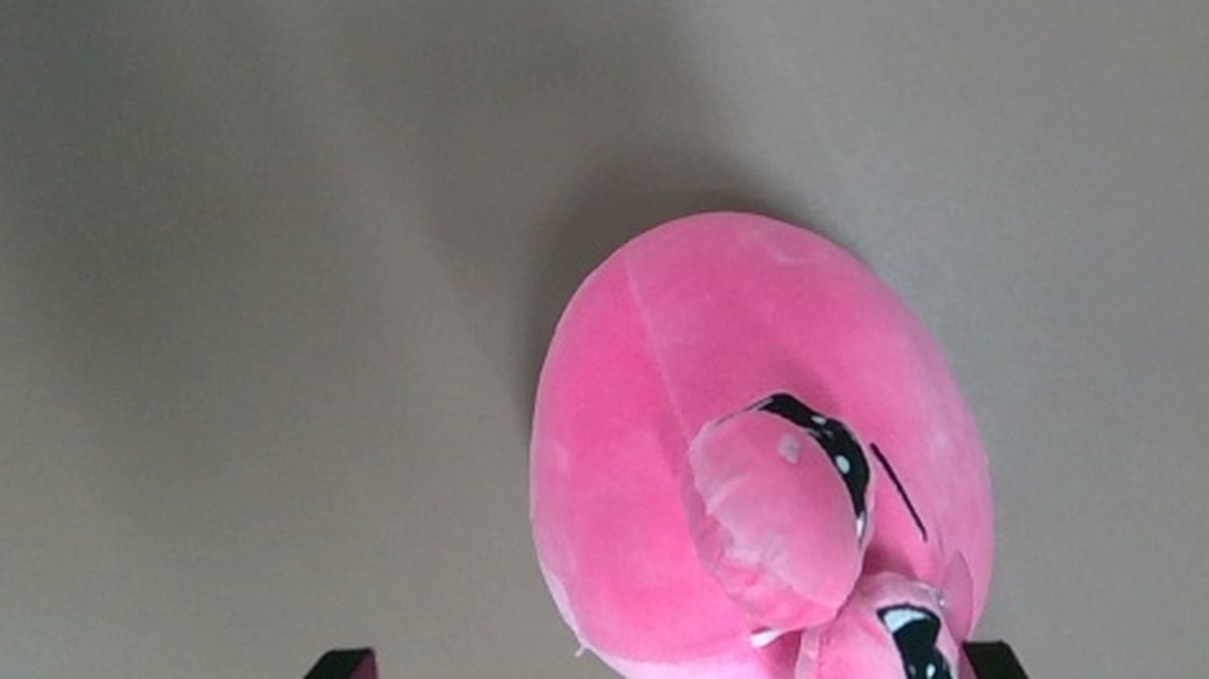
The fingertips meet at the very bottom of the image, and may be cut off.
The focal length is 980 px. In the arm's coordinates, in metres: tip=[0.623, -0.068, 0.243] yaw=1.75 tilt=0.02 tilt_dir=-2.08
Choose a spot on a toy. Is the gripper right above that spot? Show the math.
Toy: at (756, 482)
Spot straight below the gripper: (688, 556)
Gap right in the picture ≈ 0.015 m
Gap up in the picture ≈ 0.017 m
Picture right, in the arm's axes = (cos(yaw), sin(yaw)) = (cos(1.75), sin(1.75)) = (-0.178, 0.984)
Picture up, in the arm's axes = (-sin(yaw), cos(yaw)) = (-0.984, -0.178)
Move = gap right × picture right + gap up × picture up = 0.015 × (-0.178, 0.984) + 0.017 × (-0.984, -0.178) = (-0.019, 0.012) m
Target = tip + move = (0.623, -0.068) + (-0.019, 0.012) = (0.604, -0.056) m
Length of the move = √((-0.019)² + 0.012²) = 0.022 m
Lined up (within 0.02 m)? 0.022 ≥ 0.02, so no
